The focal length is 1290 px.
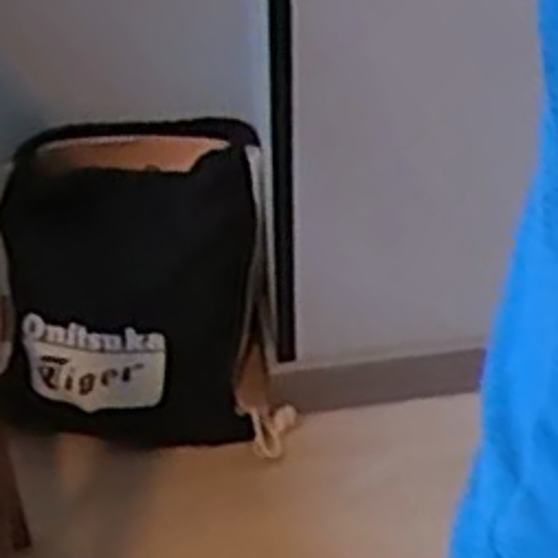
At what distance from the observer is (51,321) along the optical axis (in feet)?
3.63

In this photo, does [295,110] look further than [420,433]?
No

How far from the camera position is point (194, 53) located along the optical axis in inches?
46.07

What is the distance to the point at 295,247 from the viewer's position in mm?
1101

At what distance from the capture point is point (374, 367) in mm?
1192

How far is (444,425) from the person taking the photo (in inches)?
46.42

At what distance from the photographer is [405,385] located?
1205 millimetres

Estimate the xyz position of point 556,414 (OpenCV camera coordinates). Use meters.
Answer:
(0.053, 0.026, 0.243)

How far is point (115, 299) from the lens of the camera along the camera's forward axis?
3.670 feet

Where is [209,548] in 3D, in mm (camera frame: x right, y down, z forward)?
(-59, 228, 1076)

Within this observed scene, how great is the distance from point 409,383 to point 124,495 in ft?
0.94

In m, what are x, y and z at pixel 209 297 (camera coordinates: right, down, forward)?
(-0.062, 0.017, 1.147)

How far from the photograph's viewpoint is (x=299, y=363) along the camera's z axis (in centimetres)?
117.4

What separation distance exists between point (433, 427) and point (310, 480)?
13.5 centimetres

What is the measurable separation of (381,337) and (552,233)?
3.095 feet

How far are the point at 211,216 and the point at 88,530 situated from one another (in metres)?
0.29

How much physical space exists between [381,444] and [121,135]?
1.173ft

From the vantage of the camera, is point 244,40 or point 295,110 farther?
point 244,40

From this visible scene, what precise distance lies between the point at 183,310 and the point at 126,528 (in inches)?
7.79

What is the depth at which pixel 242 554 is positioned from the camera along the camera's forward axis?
42.20 inches
